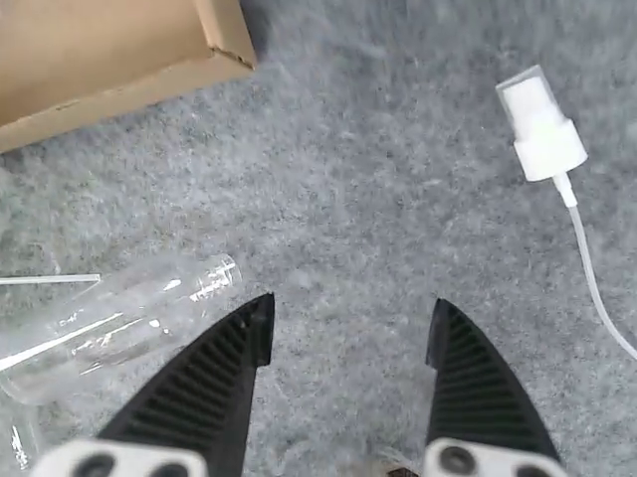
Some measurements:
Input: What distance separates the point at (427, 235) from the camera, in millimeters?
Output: The camera is 204 millimeters from the point at (427, 235).
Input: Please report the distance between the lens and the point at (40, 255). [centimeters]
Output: It's about 22 centimeters away.
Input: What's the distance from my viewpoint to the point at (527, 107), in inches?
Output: I'd say 7 inches.
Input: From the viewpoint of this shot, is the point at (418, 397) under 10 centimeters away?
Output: nope
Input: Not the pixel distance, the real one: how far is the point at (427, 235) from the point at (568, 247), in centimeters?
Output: Close to 6 centimeters.
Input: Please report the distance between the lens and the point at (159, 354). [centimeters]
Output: Close to 23 centimeters.
